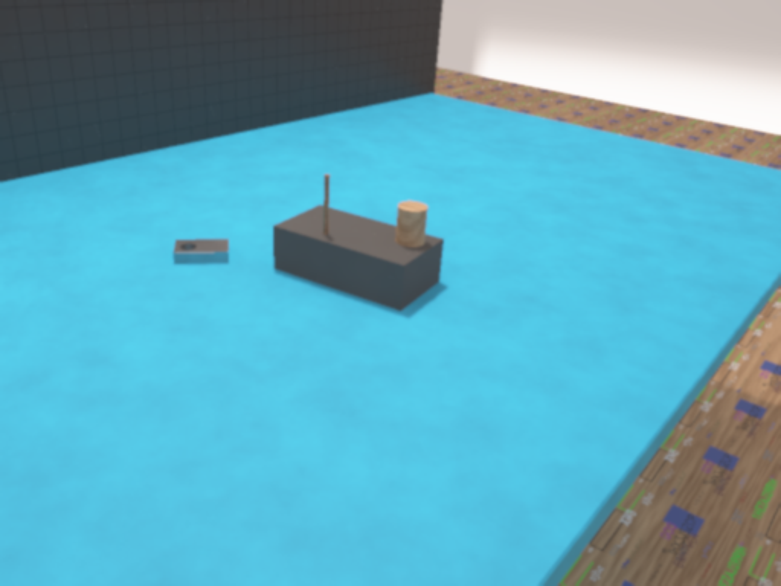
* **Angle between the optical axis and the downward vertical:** 63 deg
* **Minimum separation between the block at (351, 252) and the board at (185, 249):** 5.4cm
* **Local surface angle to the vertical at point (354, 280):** 0 deg
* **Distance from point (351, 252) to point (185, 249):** 21.6cm
